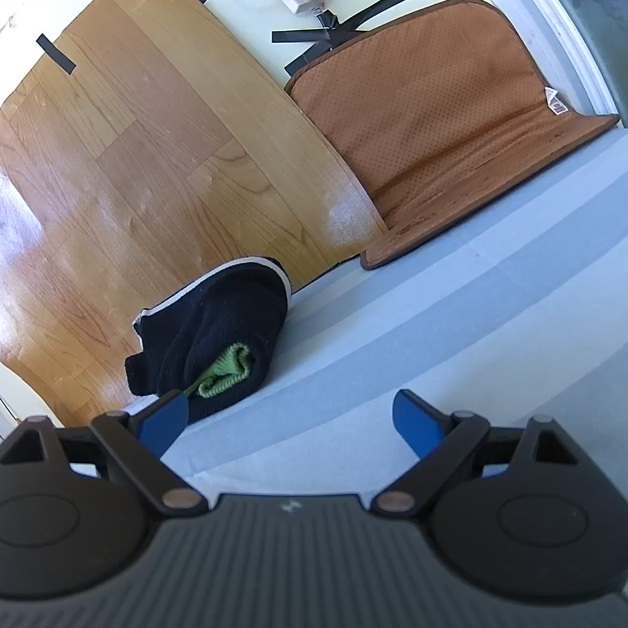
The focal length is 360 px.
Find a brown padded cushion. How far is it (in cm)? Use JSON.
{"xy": [432, 105], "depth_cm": 36.7}
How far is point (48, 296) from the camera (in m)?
0.53
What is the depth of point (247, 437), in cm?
23.8
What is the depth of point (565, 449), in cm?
6.4
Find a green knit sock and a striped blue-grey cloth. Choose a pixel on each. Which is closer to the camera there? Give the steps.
Green knit sock: pixel (230, 368), depth ≈ 29.2 cm
Striped blue-grey cloth: pixel (551, 302), depth ≈ 14.3 cm
Depths: 14.3 < 29.2
Closer: striped blue-grey cloth
